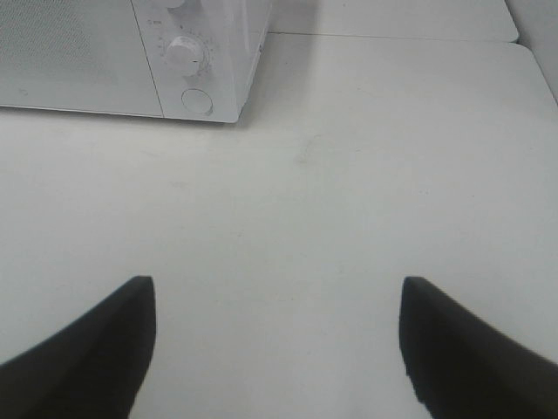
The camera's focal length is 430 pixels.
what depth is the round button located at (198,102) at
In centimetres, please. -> About 51 cm.
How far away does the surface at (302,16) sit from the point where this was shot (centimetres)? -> I'd estimate 73 cm.
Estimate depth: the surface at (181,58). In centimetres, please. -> That's 45 cm.
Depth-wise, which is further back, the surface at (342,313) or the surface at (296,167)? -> Looks like the surface at (296,167).
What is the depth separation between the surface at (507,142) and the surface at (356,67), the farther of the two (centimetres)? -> Something like 11 cm.
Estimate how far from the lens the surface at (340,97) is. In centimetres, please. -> Somewhere near 58 cm.
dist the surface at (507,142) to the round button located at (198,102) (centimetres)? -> About 37 cm.
